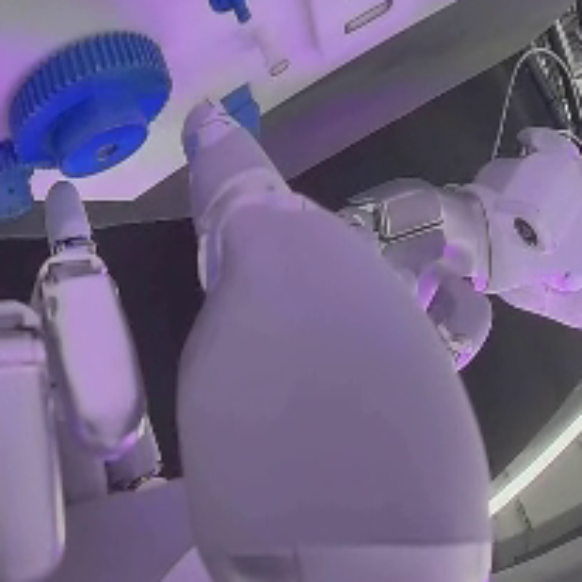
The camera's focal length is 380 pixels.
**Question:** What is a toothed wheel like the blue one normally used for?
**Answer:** Transmitting rotation between parts

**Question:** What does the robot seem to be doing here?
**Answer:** Reaching for or handling blue parts

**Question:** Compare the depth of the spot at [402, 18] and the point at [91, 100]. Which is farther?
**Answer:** spot at [402, 18]

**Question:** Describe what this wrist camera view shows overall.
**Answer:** Pale robot fingers, tinted purple by the image, reach toward a light surface holding several blue parts, including a round toothed one. Another robot hand is visible on the right against a dark background. A bright curved strip runs through the lower right corner.

